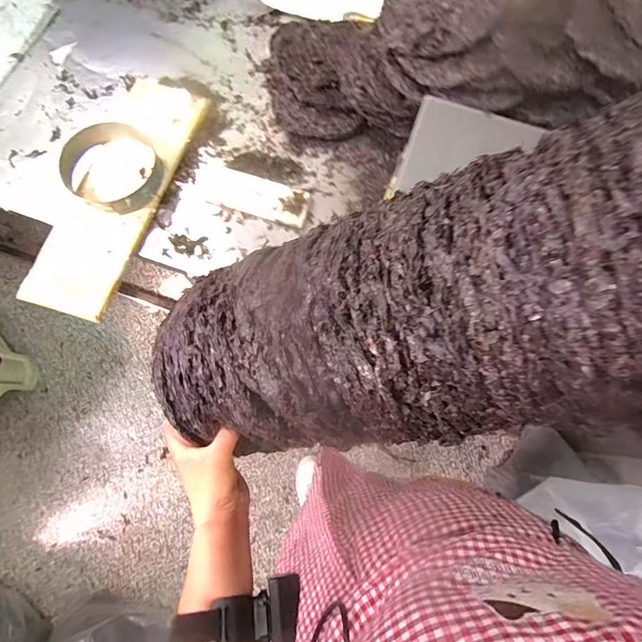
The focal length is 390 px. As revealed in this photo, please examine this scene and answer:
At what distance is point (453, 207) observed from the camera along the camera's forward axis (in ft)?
0.82

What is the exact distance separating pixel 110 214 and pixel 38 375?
852 mm

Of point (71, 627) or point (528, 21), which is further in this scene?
point (71, 627)

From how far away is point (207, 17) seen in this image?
88.4cm

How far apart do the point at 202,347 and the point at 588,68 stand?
2.268ft

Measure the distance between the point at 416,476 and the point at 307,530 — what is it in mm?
764

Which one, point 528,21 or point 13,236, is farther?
point 13,236

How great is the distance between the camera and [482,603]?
219mm

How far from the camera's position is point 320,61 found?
2.552ft

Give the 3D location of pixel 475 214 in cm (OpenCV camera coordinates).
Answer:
(9.2, -6.4, 23.5)

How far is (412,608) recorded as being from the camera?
22.6 cm

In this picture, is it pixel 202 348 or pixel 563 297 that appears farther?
pixel 202 348

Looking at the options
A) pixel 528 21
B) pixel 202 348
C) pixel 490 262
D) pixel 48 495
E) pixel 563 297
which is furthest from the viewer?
pixel 48 495

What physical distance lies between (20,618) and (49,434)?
474mm

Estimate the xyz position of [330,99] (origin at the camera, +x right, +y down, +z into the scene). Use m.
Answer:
(0.018, -0.443, 0.782)

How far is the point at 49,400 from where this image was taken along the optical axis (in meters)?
1.27

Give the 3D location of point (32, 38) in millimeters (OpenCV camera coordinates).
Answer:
(-625, -612, 846)

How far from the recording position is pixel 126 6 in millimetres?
873

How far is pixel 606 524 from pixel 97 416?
4.572ft

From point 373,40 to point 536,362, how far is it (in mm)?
698

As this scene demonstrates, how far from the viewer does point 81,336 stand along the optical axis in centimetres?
133.2

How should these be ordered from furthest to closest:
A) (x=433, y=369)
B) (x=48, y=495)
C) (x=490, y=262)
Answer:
(x=48, y=495) > (x=433, y=369) > (x=490, y=262)

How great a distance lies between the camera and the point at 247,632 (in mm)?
322
